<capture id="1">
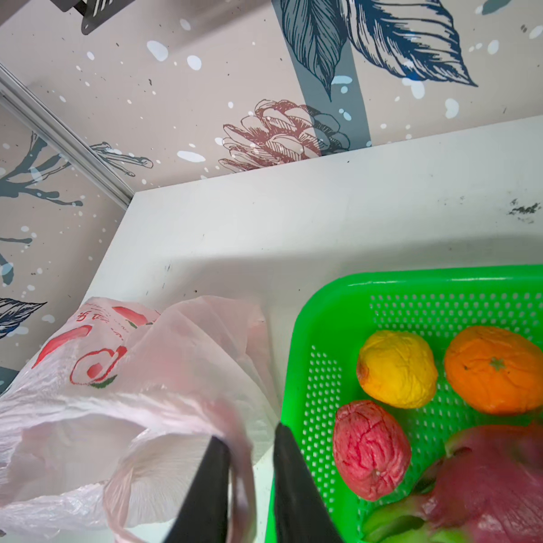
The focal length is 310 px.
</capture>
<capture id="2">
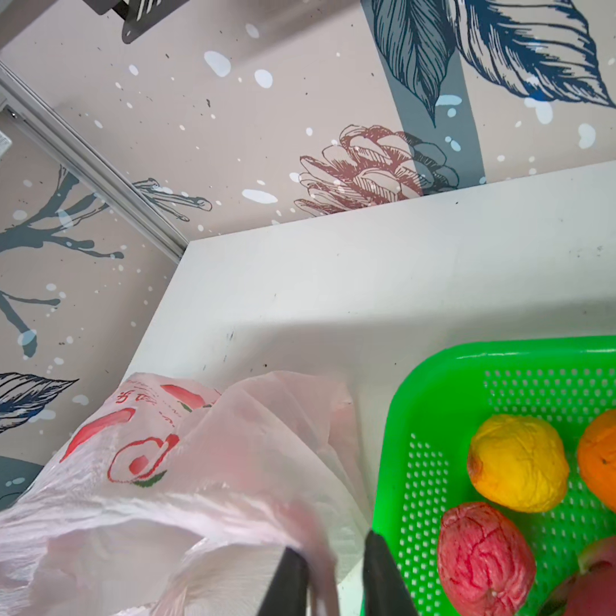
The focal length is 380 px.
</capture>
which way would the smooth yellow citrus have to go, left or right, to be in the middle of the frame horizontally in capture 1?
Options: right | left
left
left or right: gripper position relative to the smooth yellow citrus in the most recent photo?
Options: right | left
left
